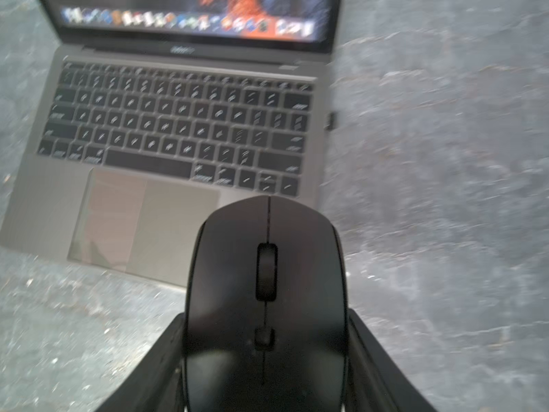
<question>How distant is the black mouse at (x=234, y=256) from point (x=350, y=35), in cm?</question>
<answer>24.8 cm</answer>
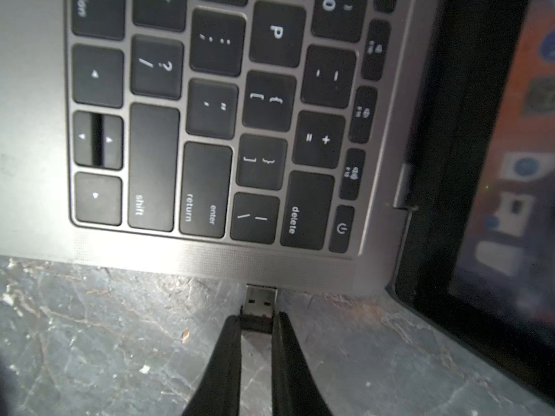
<question>How distant is point (x=355, y=285) from the wireless mouse receiver at (x=261, y=301), in cm?</question>
<answer>3.8 cm</answer>
